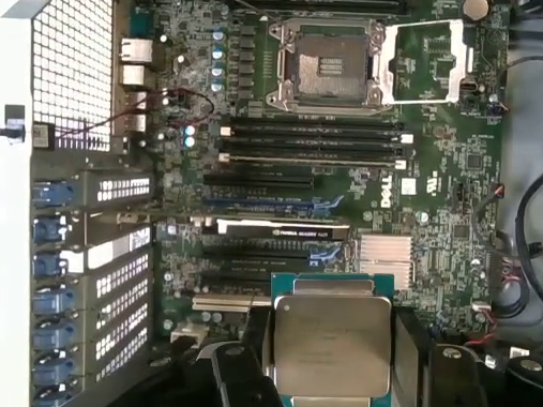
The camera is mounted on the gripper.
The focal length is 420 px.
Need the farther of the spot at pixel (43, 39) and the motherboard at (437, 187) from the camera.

the motherboard at (437, 187)

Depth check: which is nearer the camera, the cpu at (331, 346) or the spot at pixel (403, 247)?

the cpu at (331, 346)

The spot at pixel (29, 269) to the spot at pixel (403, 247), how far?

26.0 cm

